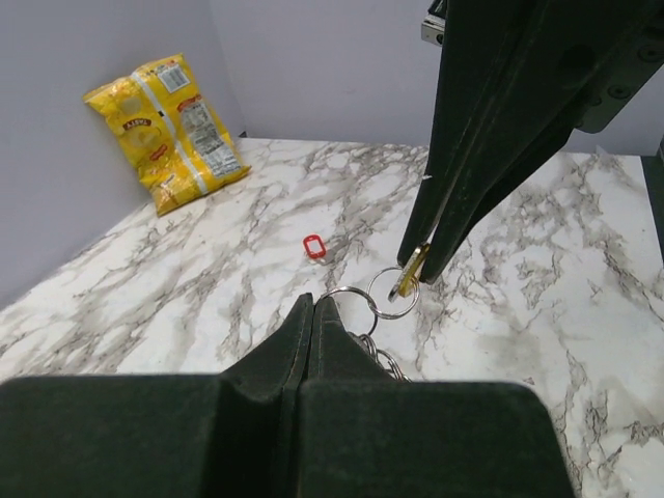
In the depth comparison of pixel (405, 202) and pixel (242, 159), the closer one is pixel (405, 202).
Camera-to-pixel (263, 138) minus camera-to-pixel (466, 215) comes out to seven hundred forty-nine millimetres.
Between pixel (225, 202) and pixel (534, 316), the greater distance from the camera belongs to pixel (225, 202).
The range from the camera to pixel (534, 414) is thirty-one millimetres.
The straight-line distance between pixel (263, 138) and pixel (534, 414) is nine hundred millimetres.
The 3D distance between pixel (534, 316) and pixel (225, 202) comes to four hundred sixty-one millimetres.
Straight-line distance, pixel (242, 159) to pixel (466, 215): six hundred eighty-two millimetres.
